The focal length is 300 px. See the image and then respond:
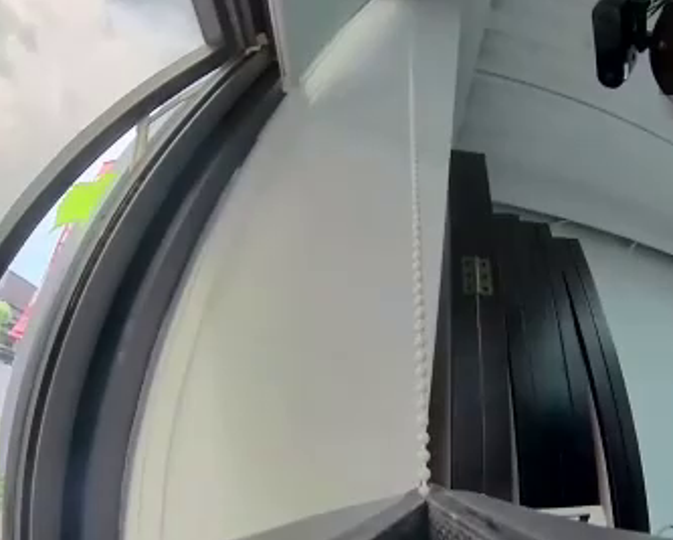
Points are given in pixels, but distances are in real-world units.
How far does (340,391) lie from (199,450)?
0.13 meters

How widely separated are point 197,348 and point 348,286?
146 millimetres

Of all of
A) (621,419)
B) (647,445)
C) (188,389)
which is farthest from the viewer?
(647,445)

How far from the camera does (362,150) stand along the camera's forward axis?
385 mm

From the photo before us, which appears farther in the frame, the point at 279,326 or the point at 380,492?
the point at 279,326

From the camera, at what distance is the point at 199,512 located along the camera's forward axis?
7.38 inches

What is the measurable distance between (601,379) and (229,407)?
510mm

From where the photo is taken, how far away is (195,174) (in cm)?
32.9

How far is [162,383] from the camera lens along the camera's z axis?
0.819ft

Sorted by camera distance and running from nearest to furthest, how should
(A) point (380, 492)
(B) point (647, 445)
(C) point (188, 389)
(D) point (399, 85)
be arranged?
1. (A) point (380, 492)
2. (C) point (188, 389)
3. (D) point (399, 85)
4. (B) point (647, 445)

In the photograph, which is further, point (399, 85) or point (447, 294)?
point (399, 85)

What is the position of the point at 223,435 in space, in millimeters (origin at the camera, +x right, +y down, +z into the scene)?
(-96, 125, 220)

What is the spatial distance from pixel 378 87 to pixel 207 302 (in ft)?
1.34

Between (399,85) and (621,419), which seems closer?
(621,419)

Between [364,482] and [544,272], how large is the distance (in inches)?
18.03

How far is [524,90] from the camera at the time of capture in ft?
4.00

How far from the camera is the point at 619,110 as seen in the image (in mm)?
1060

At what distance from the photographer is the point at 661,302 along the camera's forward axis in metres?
1.23

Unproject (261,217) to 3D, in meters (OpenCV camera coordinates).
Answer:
(-0.079, -0.057, 0.339)

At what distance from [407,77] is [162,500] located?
25.11 inches

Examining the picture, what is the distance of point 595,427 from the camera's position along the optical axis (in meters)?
0.30

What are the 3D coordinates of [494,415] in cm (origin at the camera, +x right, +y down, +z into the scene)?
(15.3, 14.0, 24.8)

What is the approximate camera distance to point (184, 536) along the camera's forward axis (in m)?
0.18
